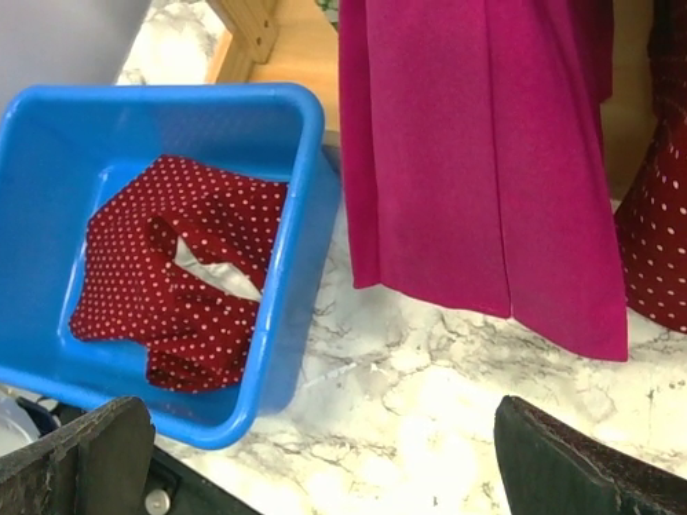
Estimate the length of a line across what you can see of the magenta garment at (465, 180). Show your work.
True span: about 11.7 cm
Opposite edges: (346, 185), (603, 175)
Span in the image = sqrt((603 - 346)^2 + (185 - 175)^2) = 257 px
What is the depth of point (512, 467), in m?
0.13
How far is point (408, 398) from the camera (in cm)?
54.4
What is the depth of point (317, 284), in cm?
59.1
